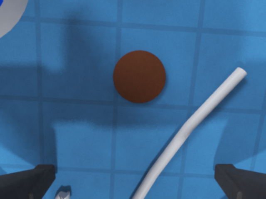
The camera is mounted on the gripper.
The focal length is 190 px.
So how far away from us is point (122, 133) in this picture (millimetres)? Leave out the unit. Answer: 101
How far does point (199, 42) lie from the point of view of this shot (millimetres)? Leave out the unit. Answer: 92
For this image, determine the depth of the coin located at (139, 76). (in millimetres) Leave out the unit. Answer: 93
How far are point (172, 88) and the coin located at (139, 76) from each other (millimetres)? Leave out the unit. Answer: 18
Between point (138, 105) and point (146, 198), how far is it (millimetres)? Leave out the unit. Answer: 54
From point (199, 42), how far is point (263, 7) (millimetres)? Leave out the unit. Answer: 33
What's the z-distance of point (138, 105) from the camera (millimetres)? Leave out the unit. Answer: 98
